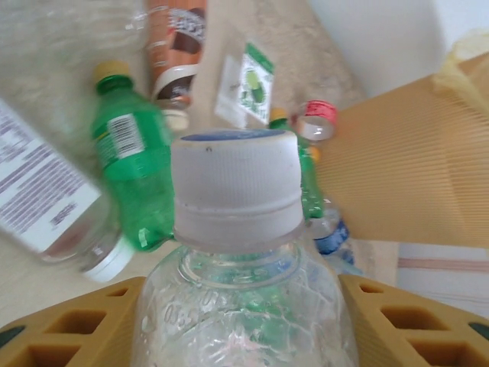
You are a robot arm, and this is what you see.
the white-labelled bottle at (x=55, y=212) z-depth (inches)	8
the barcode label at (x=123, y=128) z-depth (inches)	9
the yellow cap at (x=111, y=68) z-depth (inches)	10
